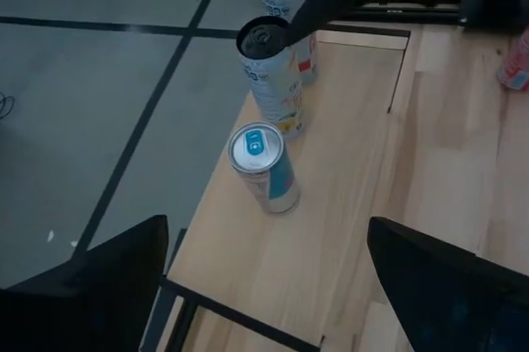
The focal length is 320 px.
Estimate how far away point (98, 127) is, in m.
1.925
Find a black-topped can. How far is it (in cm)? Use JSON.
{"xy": [268, 59], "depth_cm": 29.4}
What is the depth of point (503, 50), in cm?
55.5
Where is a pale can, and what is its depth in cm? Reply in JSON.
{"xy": [308, 68], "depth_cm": 42.6}
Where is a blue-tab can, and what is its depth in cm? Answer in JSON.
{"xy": [258, 153], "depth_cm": 28.1}
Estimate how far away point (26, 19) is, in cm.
262.5
